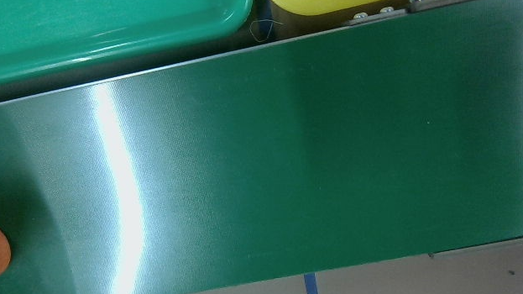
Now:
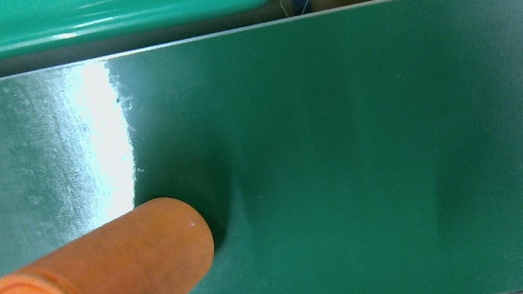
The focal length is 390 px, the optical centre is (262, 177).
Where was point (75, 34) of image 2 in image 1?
[90, 57]
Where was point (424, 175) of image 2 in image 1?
[355, 163]
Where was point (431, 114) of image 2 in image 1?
[357, 117]
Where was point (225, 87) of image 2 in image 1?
[204, 99]
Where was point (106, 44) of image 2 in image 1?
[114, 65]
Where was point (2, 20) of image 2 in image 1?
[31, 46]
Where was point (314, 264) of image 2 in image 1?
[276, 232]
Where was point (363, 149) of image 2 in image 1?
[308, 143]
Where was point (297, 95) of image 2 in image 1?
[257, 104]
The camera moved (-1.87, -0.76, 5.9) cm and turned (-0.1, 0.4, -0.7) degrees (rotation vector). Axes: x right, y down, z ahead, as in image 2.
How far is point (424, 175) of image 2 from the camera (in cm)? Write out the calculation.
In image 1: (355, 163)
Lens distortion: small
Corrected for the turn = (355, 163) rotated by (0.1, -0.4, 0.7) degrees = (352, 163)
Parallax in x = 352 - 424 = -72 px
Pixels from centre = 352 - 262 = 90 px
Depth = (focal length * move right - pixels from centre * move ahead) / parallax = (390 * (-1.87) - 90 * 5.9) / (-72) = (-729.3 - 531) / (-72) = -1260.3 / (-72) = 17.5 cm
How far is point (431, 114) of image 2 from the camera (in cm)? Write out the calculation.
In image 1: (357, 117)
Lens distortion: small
Corrected for the turn = (357, 117) rotated by (0.1, -0.4, 0.7) degrees = (355, 118)
Parallax in x = 355 - 431 = -76 px
Pixels from centre = 355 - 262 = 93 px
Depth = (focal length * move right - pixels from centre * move ahead) / parallax = (390 * (-1.87) - 93 * 5.9) / (-76) = (-729.3 - 548.7) / (-76) = -1278 / (-76) = 16.8 cm
